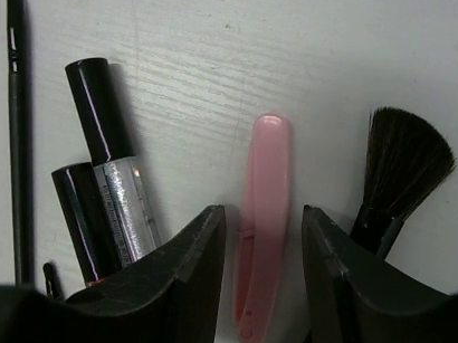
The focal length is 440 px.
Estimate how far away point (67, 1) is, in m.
0.15
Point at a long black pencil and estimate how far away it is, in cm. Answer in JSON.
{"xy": [18, 75], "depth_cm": 14.9}
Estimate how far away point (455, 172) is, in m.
0.15
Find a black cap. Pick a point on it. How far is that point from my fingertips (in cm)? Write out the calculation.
Where the fingertips would meet: at (262, 216), depth ≈ 14.9 cm
Black cap: at (88, 75), depth ≈ 14.0 cm
Forward = object depth - fingertip depth = 14.0 - 14.9 = -0.9 cm
Right of the fingertips ≈ -5.5 cm
Down from the fingertips ≈ -4.6 cm
Straight-line distance = √(forward² + right² + down²) = √((-0.9)² + (-5.5)² + (-4.6)²) = 7.2 cm
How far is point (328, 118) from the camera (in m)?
0.15
